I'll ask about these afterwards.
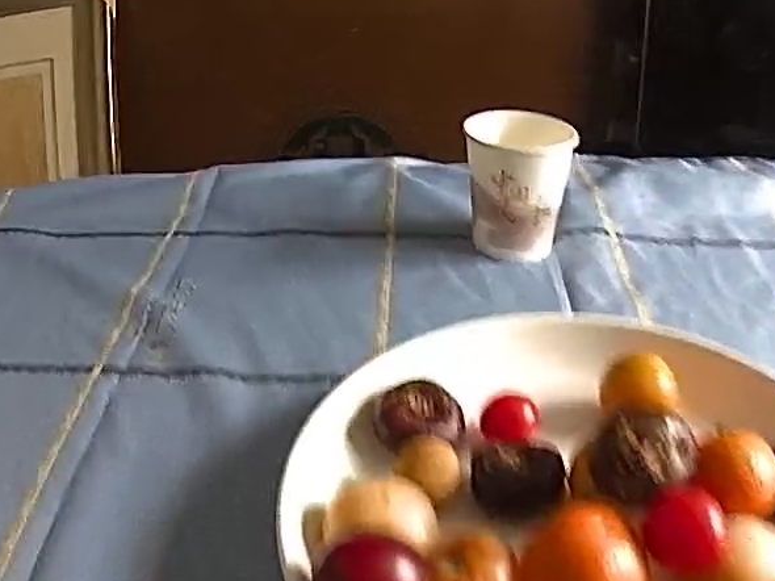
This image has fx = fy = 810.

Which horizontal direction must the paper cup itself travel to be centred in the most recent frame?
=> left
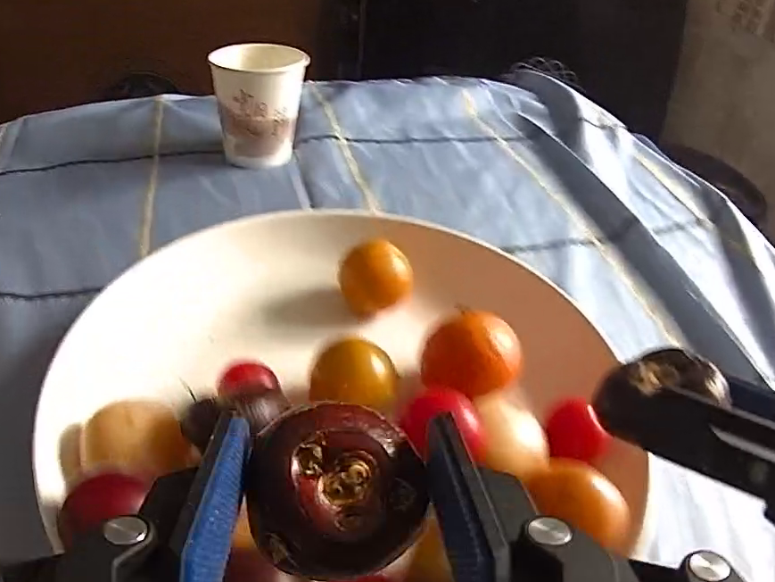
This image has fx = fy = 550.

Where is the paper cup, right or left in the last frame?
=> left
